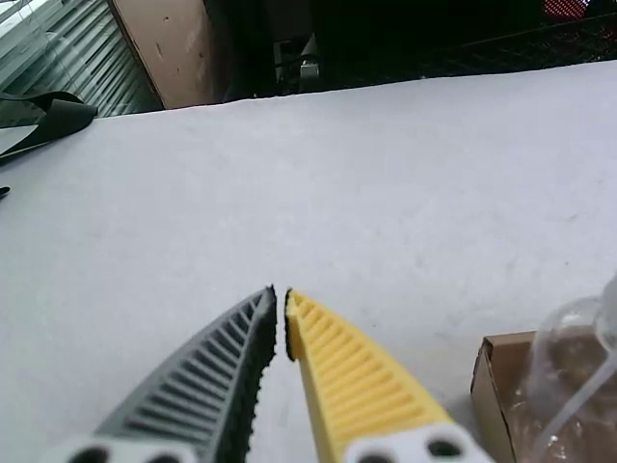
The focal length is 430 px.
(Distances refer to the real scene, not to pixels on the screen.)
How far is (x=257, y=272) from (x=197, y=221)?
80 millimetres

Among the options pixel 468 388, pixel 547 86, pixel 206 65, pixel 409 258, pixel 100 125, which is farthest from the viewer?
pixel 206 65

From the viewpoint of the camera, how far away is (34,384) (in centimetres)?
26.6

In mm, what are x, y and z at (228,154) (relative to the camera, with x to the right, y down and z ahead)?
(-70, -72, 393)

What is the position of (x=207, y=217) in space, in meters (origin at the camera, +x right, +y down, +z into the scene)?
(-0.077, -0.013, 0.340)

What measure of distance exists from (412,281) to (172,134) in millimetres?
295

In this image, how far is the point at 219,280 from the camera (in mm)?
293

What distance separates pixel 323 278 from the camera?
27.6 cm

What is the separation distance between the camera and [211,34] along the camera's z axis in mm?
1336

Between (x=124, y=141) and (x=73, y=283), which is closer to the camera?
(x=73, y=283)

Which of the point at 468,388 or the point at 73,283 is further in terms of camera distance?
the point at 73,283

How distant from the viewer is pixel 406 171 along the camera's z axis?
32.7 centimetres

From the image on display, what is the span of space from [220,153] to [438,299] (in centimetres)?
24.1

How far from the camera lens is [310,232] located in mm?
306

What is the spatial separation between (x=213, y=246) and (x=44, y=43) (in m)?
0.865

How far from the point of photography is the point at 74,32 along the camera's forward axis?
3.176ft

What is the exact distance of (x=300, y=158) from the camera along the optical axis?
36.6 cm

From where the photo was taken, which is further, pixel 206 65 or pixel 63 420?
pixel 206 65

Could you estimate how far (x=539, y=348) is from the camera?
14.3 centimetres

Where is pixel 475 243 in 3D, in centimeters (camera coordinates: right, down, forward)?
(10.4, 0.6, 26.9)

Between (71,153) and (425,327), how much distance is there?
1.307ft

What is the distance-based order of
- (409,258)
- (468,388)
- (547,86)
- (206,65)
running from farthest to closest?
1. (206,65)
2. (547,86)
3. (409,258)
4. (468,388)

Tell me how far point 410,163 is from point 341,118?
9.3cm
